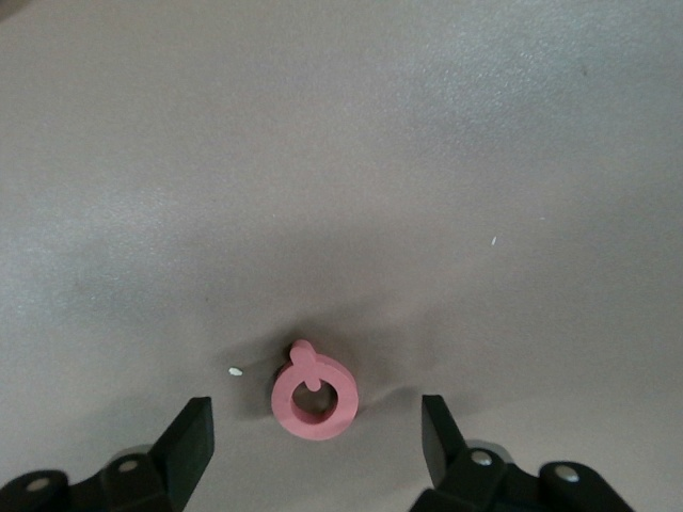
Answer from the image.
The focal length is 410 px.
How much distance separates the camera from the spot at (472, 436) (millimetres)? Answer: Maybe 165 millimetres.
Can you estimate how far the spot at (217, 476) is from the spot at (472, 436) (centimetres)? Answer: roughly 10.6 centimetres
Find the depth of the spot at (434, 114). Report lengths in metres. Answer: I'd estimate 0.142 metres.
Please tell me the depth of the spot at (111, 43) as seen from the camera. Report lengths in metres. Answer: That's 0.139 metres.
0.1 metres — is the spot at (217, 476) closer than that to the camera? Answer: no
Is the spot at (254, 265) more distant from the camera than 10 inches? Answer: no
